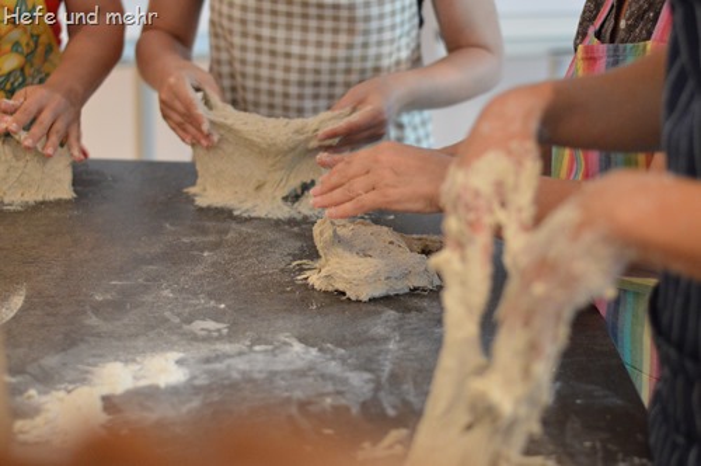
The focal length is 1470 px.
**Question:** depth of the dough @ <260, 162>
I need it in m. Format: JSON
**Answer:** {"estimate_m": 2.12}

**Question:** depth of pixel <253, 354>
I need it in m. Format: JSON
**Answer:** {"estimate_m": 1.55}

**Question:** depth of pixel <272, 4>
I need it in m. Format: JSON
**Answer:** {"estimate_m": 2.25}

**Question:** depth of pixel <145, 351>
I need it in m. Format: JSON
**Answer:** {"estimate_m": 1.55}

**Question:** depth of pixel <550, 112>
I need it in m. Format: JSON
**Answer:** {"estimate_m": 1.35}

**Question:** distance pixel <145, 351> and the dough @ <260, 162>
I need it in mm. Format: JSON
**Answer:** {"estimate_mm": 621}

